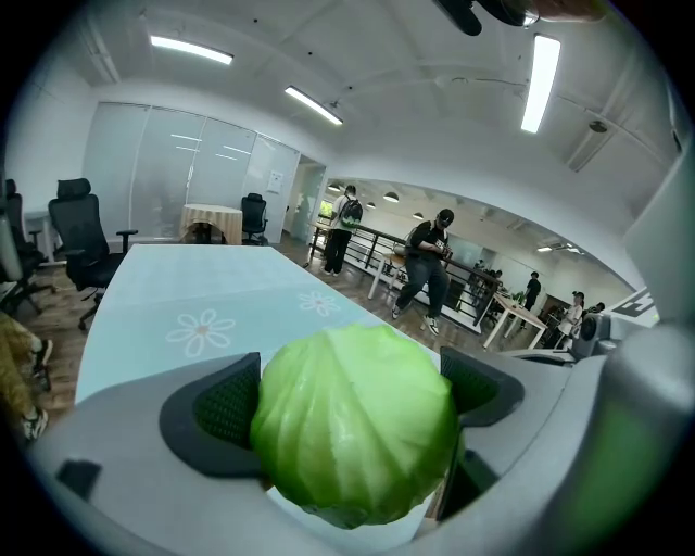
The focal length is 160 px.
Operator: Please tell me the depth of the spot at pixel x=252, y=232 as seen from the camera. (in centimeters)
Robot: about 282 cm
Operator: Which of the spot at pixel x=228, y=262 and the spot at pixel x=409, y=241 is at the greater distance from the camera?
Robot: the spot at pixel x=409, y=241
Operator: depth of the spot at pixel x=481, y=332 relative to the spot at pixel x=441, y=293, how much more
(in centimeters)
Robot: about 76 cm
